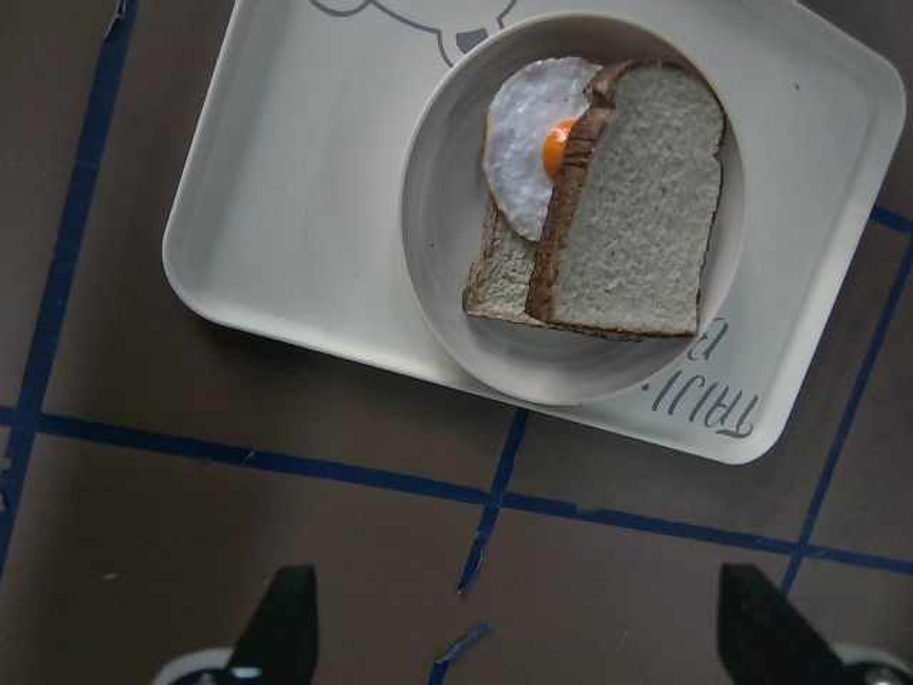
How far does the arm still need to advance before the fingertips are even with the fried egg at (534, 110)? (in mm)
173

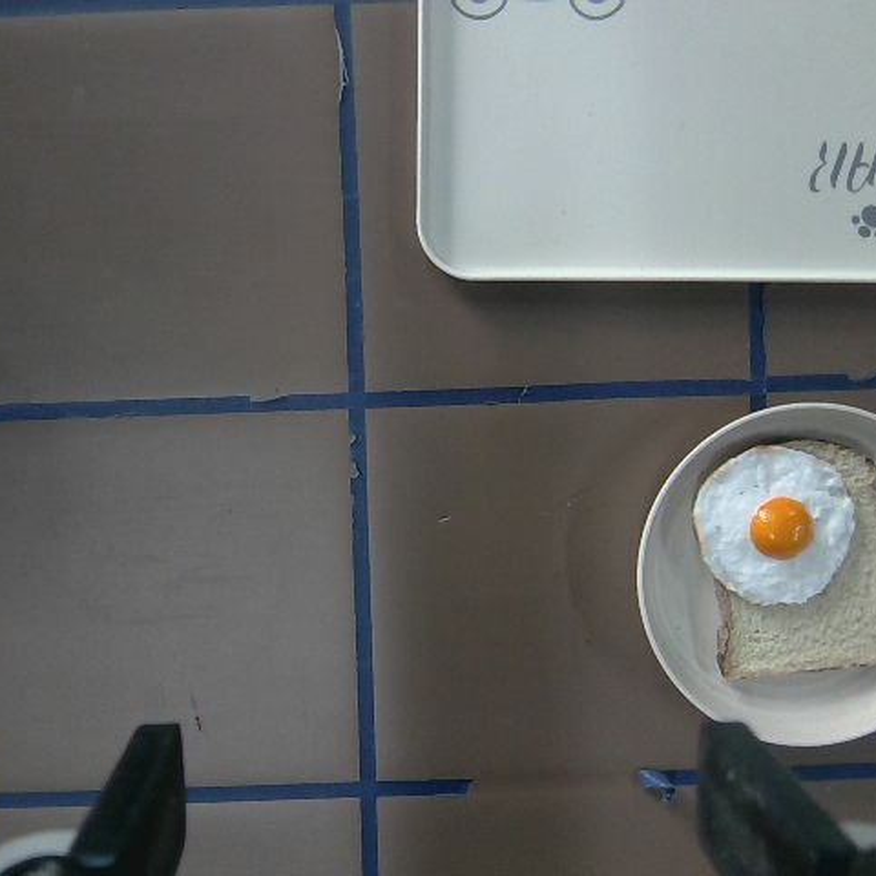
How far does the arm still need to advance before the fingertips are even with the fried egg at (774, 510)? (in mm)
317

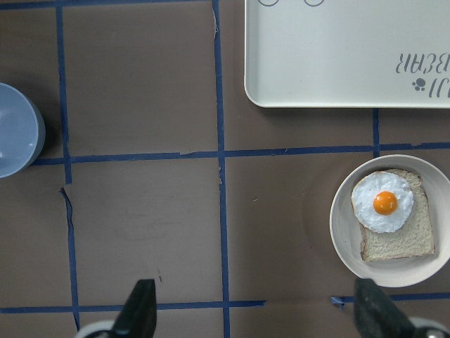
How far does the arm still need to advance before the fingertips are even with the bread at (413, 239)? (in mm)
326

